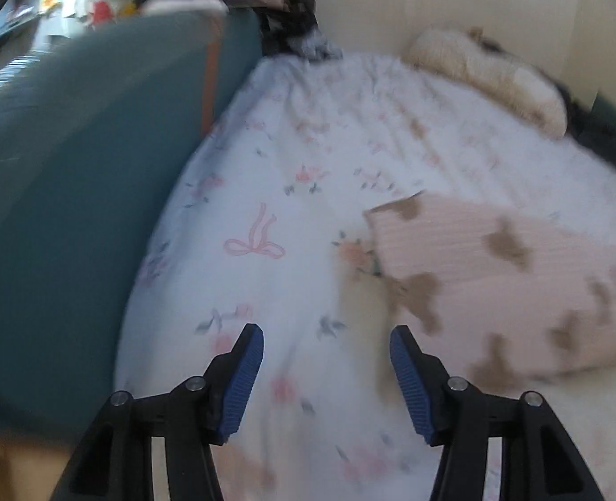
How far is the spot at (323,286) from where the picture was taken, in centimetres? 20.8 centimetres
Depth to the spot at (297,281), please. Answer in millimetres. 209 millimetres
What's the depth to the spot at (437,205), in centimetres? 18.5 centimetres
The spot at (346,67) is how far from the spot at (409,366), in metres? 0.811 metres
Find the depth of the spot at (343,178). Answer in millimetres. 301 millimetres
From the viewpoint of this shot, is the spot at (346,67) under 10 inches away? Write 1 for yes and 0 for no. 0
